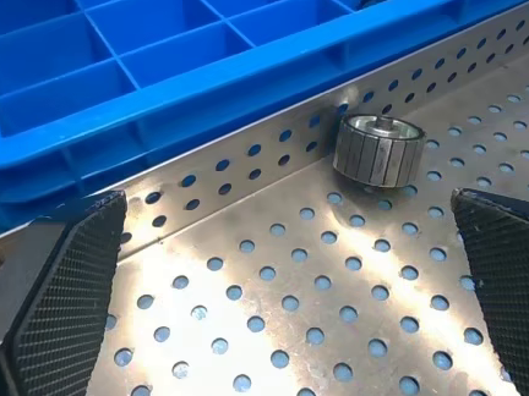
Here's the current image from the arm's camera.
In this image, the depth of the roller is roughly 20.0 centimetres.
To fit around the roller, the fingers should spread 3.6 centimetres.
